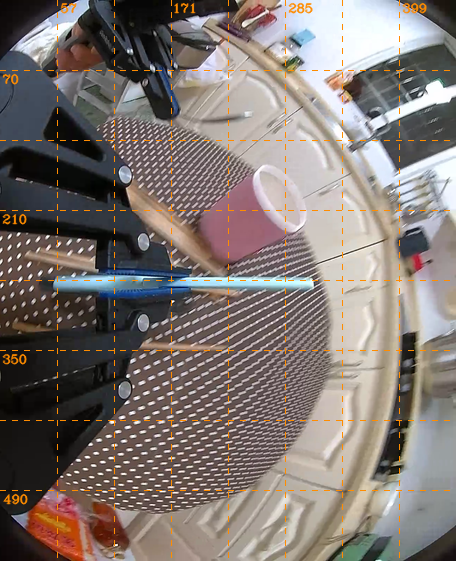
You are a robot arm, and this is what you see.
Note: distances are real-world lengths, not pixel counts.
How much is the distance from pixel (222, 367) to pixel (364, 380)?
It's about 562 millimeters.
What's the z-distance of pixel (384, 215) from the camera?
Roughly 1085 millimeters.
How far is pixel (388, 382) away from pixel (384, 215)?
Straight line: 1046 millimeters.
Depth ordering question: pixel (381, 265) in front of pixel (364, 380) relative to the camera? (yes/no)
no
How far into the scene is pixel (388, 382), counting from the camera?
About 481 millimeters.
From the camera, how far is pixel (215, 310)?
258 millimeters.
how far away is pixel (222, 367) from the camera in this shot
Estimated at 244 millimeters.
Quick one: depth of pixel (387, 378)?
496 millimeters or so.
